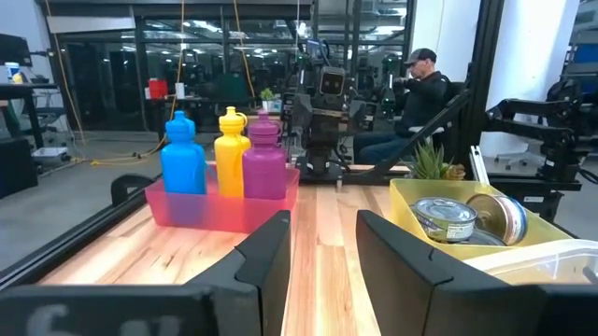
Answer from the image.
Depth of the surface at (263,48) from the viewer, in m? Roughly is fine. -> 4.31 m.
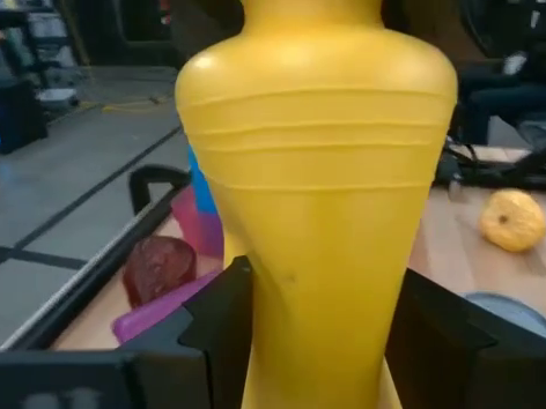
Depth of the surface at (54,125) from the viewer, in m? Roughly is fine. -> 3.57 m.
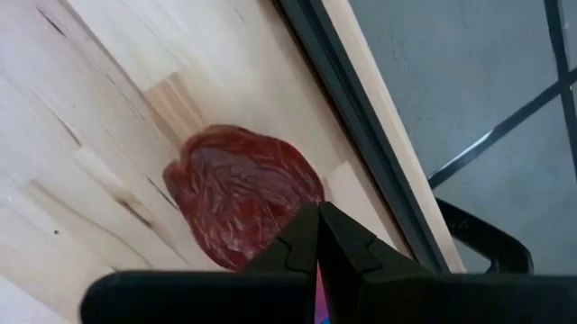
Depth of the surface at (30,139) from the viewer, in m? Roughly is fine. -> 0.16 m.
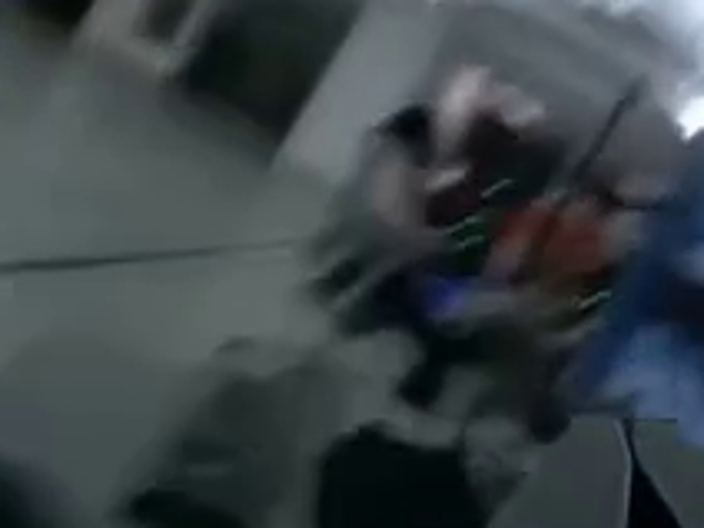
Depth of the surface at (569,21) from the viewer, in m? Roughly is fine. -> 4.37 m.
